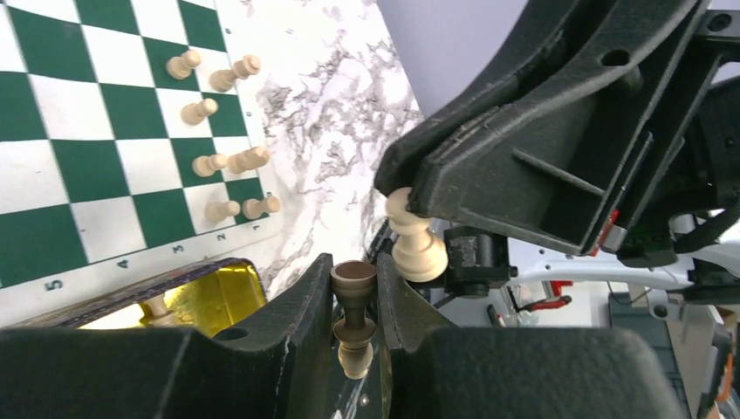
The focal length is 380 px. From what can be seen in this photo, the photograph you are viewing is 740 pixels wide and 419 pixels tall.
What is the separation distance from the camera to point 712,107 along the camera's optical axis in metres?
0.175

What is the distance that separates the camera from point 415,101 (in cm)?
66.8

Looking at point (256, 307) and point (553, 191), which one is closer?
point (553, 191)

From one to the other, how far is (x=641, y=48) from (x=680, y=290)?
42.0 centimetres

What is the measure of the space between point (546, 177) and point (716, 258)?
31.4cm

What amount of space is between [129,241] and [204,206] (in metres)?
0.061

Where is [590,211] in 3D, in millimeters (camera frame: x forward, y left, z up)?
(135, -78, 1)

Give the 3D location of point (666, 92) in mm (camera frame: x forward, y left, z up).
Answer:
(139, -109, 45)

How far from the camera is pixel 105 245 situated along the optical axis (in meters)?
0.229

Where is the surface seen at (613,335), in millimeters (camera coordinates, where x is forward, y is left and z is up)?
(34, -22, -11)

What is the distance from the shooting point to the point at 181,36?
0.965ft

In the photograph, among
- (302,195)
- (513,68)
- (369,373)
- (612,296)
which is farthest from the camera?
(612,296)

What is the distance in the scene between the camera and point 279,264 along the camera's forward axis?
34.8 cm

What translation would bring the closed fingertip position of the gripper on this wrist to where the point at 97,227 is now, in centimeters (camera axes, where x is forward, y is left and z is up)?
(7.8, 16.1, 1.1)

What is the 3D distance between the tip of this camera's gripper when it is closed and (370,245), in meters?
0.331

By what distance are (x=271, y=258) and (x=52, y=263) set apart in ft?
0.524

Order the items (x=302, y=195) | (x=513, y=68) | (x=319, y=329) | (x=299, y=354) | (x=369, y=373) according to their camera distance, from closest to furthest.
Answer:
(x=299, y=354), (x=319, y=329), (x=513, y=68), (x=302, y=195), (x=369, y=373)

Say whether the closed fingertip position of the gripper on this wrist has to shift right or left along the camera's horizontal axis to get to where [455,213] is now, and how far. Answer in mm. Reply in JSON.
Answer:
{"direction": "right", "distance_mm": 29}

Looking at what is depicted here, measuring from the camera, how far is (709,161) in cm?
18.1

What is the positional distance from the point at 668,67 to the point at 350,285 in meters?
0.129

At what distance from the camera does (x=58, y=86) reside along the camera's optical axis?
221 mm

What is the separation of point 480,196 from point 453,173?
0.018 metres

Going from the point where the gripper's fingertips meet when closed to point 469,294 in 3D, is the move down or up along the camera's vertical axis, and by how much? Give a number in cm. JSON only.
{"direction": "down", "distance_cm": 7.4}

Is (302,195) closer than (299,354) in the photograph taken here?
No

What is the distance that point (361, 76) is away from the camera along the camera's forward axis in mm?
523

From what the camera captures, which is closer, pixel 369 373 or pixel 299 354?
pixel 299 354

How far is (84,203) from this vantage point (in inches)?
8.79
